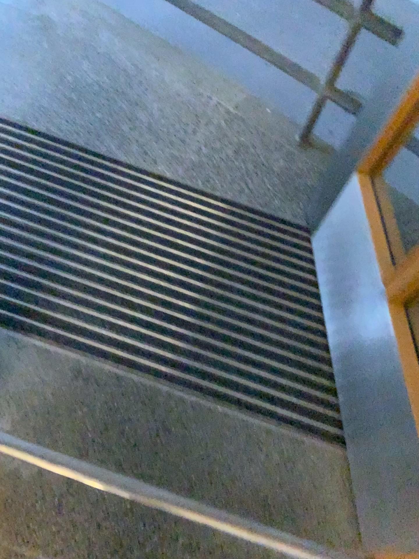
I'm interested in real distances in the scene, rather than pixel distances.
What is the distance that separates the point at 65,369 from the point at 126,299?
0.24 meters

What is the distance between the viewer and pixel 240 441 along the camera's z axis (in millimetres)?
1130

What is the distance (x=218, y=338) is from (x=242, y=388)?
0.15 metres

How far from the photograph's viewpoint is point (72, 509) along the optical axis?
1.00m

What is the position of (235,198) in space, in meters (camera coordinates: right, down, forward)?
(0.09, -0.24, 1.51)

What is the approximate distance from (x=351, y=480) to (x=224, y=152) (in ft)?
3.54

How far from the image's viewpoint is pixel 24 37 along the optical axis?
5.71 ft

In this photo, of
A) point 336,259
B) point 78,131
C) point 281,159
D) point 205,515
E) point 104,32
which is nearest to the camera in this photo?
point 205,515

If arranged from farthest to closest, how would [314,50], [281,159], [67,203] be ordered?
[314,50], [281,159], [67,203]

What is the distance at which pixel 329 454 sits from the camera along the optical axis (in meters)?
1.15

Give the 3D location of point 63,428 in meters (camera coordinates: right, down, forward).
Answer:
(-0.34, 0.36, 1.08)

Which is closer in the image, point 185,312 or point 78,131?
point 185,312

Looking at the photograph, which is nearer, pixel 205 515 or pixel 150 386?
pixel 205 515

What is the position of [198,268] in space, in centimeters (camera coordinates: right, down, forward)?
(-3, -2, 136)

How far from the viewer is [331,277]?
1.33 meters

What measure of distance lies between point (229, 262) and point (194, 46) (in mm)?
2494

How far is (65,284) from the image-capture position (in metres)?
1.26

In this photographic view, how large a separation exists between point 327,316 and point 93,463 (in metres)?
0.73

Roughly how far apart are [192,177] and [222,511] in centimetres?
98

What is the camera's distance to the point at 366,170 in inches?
45.5

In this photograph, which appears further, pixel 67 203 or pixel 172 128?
pixel 172 128

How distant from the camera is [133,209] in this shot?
56.0 inches

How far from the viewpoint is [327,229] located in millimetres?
1395
